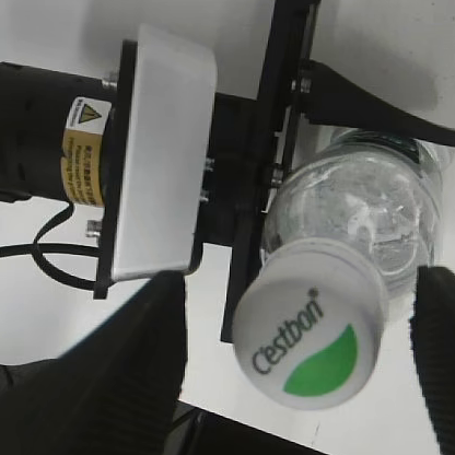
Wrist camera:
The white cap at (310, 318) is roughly 3 cm across.
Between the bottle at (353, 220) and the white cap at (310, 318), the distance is 5 cm.
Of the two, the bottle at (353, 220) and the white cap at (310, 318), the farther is the bottle.
